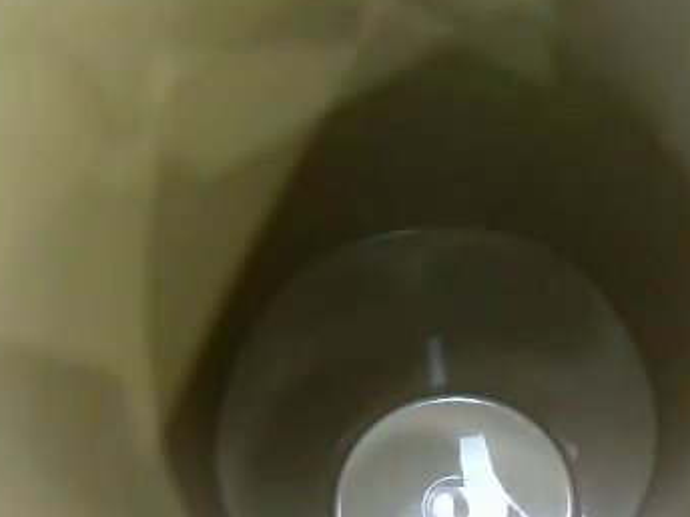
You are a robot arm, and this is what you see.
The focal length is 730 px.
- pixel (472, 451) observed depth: 15.9 centimeters
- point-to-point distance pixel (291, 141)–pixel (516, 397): 7.6 centimeters
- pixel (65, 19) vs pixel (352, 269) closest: Pixel (65, 19)
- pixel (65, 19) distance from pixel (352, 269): 8.8 centimeters
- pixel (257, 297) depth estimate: 16.6 centimeters
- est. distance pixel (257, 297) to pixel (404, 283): 3.5 centimeters
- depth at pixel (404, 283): 17.2 centimeters
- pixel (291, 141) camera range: 15.0 centimeters
